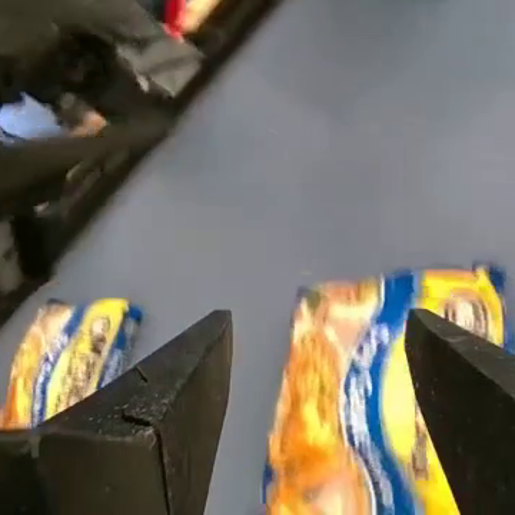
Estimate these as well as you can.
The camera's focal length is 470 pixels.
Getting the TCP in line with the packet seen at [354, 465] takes 1.7 centimeters to the right and 9.0 centimeters down.
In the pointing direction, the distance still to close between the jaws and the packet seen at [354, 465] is 5.1 centimeters.
